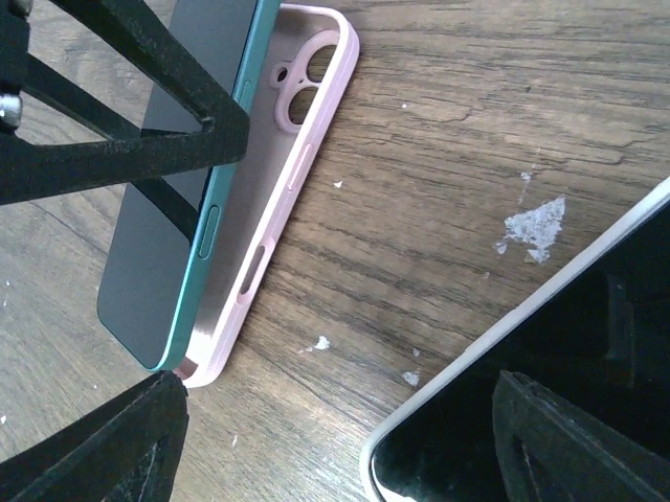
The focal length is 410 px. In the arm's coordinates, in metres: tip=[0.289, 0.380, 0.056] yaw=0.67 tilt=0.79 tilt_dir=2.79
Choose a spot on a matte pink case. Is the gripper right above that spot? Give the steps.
Matte pink case: pixel (282, 173)
Spot straight below the gripper: (396, 383)
Error right in the image ≈ -0.035 m
Error up in the image ≈ 0.071 m
Image right, in the arm's axes = (cos(yaw), sin(yaw)) = (cos(0.67), sin(0.67)) = (0.784, 0.621)
Image up, in the arm's axes = (-sin(yaw), cos(yaw)) = (-0.621, 0.784)
Move = error right × image right + error up × image up = -0.035 × (0.784, 0.621) + 0.071 × (-0.621, 0.784) = (-0.072, 0.034) m
Goal = tip + move = (0.289, 0.380) + (-0.072, 0.034) = (0.217, 0.414) m
Distance to move = √((-0.072)² + 0.034²) = 0.080 m
Lined up (within 0.02 m)? 0.080 ≥ 0.02, so no
